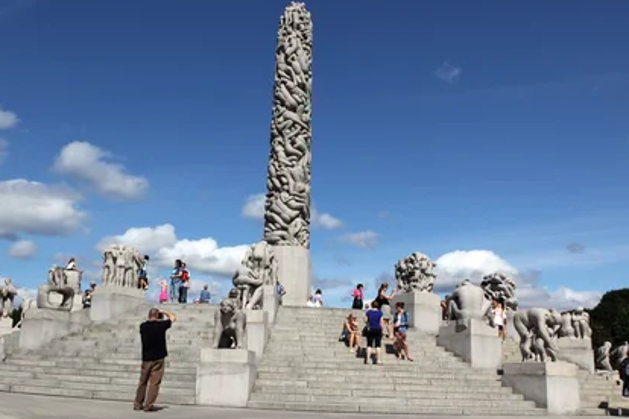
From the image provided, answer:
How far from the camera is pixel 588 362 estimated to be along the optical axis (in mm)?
20024

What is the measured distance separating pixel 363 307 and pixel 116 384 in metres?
14.1

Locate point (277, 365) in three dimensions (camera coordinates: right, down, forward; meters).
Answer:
(-0.94, 3.93, 14.61)

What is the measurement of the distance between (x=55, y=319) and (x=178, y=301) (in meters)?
8.76

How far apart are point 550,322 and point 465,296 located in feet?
9.32

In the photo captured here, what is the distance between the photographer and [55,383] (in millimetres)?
13571

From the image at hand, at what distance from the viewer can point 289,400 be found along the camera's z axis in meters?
12.5

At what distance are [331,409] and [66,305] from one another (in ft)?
37.9

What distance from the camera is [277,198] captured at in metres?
30.2

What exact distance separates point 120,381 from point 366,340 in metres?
6.65

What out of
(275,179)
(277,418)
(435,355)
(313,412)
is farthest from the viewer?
(275,179)

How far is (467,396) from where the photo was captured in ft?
46.2

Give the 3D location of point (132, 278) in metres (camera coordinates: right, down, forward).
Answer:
(-6.93, 2.64, 21.93)

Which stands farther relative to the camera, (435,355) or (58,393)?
(435,355)

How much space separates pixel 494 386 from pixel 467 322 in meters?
2.61

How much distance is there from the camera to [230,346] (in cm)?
1406

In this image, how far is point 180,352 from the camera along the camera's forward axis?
50.2ft

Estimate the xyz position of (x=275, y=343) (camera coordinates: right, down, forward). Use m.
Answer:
(-1.12, 3.86, 16.62)

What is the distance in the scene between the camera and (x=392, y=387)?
1380 cm

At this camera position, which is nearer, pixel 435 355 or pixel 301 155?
pixel 435 355

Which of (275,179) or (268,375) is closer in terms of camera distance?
(268,375)

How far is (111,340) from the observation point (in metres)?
17.4

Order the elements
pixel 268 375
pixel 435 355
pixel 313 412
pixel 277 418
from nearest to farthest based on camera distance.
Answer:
pixel 277 418
pixel 313 412
pixel 268 375
pixel 435 355
